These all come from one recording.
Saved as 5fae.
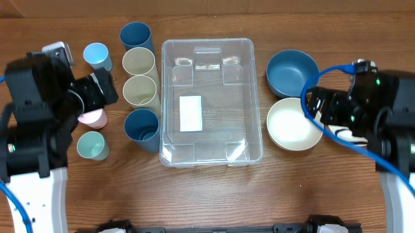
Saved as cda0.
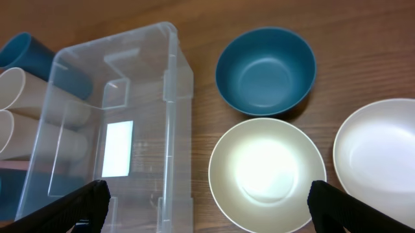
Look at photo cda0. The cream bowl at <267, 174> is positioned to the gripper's right.
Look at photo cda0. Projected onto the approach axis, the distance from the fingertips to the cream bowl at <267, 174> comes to 21.6 cm.
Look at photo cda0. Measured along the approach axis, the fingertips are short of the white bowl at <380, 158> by 19.4 cm.
